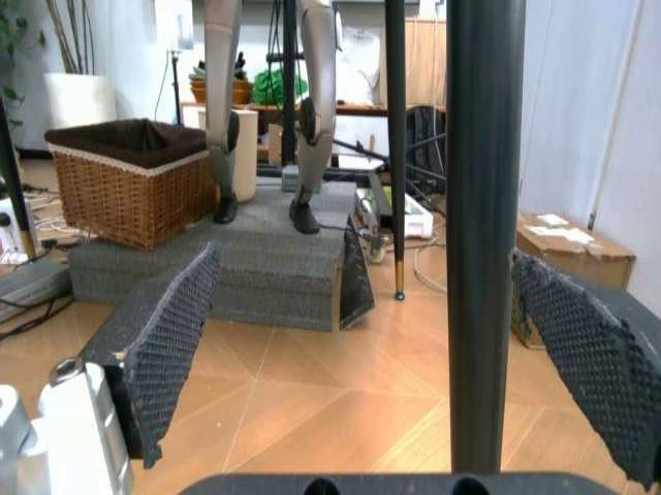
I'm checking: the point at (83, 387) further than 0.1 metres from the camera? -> no
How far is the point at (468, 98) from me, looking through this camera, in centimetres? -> 21 centimetres
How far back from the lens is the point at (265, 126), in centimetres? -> 222 centimetres
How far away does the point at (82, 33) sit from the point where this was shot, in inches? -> 95 inches
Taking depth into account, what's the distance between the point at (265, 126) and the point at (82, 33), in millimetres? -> 1517 millimetres
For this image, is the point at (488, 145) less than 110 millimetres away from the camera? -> no
